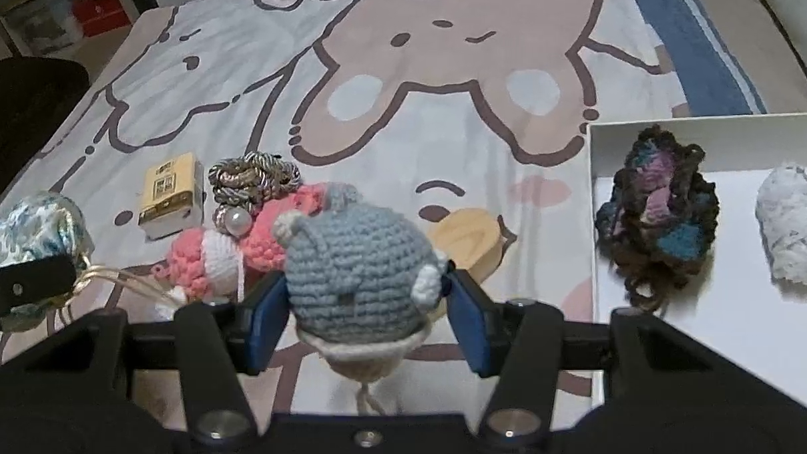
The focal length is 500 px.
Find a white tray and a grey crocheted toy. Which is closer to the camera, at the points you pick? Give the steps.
White tray: pixel (753, 332), depth ≈ 21.2 cm
Grey crocheted toy: pixel (363, 274), depth ≈ 11.9 cm
Depths: 11.9 < 21.2
Closer to the camera: grey crocheted toy
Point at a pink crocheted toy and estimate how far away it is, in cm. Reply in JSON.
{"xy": [203, 260], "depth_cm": 30.5}
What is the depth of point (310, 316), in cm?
12.0
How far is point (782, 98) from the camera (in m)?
0.346
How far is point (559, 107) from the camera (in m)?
0.390
